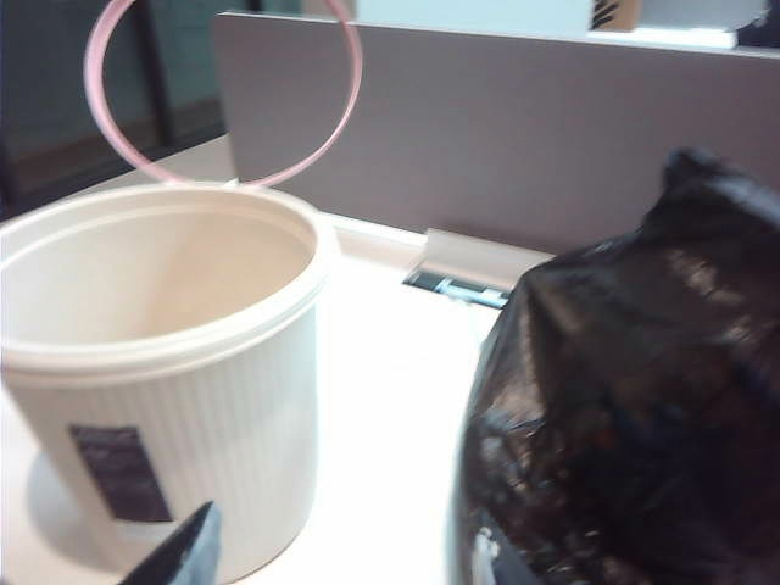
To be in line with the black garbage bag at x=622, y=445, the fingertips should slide 16 centimetres to the right.
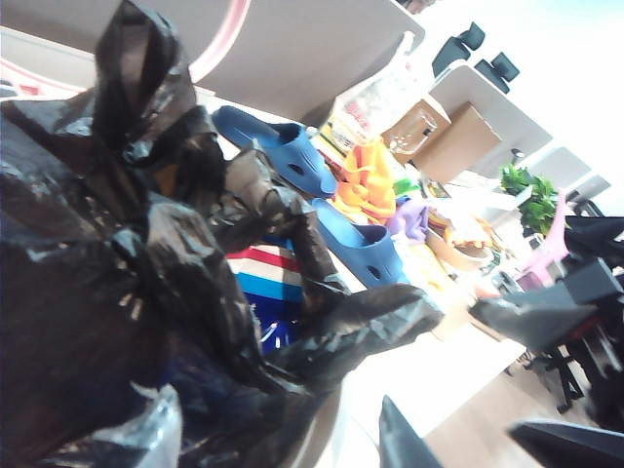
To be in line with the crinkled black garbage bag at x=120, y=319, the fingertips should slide 5 centimetres to the left.
